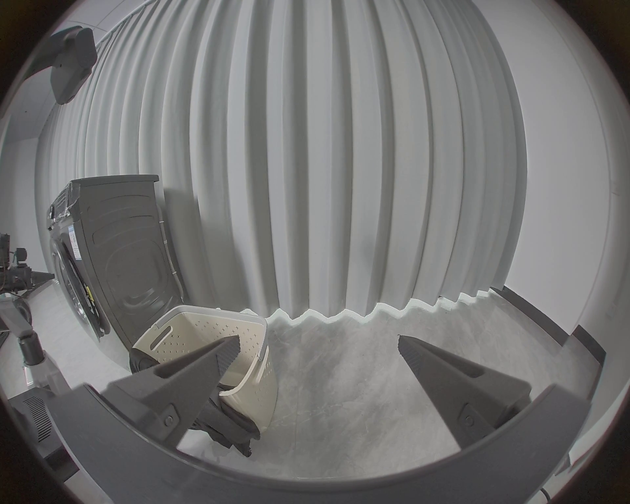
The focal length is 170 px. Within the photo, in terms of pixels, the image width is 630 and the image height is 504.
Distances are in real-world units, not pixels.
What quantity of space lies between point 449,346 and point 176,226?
5.011ft

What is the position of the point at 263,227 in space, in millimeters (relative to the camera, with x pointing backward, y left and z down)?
(-795, 246, -118)

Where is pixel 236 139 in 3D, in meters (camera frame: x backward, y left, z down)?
(-0.641, 0.352, -0.504)

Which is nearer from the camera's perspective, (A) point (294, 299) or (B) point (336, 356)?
(B) point (336, 356)

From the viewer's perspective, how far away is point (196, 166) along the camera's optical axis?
64.5cm

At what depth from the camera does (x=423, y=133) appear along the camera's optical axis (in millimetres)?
613

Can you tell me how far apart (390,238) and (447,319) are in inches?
25.12

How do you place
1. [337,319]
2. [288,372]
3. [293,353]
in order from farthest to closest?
[337,319] → [293,353] → [288,372]

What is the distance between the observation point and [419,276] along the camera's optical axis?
927 mm

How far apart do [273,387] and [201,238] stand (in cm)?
75.3

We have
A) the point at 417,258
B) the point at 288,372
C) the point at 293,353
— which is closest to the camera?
the point at 288,372

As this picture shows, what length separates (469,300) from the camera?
0.954 meters

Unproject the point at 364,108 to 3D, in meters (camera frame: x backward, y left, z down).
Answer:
(-0.608, -0.222, -0.644)

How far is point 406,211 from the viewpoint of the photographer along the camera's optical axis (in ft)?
2.549

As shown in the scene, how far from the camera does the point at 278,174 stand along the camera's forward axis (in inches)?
27.51

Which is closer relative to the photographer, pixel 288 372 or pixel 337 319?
pixel 288 372

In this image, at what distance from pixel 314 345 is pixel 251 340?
375 millimetres

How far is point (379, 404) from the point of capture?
47.2 centimetres

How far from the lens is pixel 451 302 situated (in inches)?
38.45

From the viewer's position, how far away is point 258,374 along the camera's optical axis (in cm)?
33.5

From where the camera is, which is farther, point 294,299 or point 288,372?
point 294,299

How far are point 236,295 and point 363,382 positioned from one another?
0.791 meters

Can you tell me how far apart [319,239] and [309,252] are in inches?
3.85
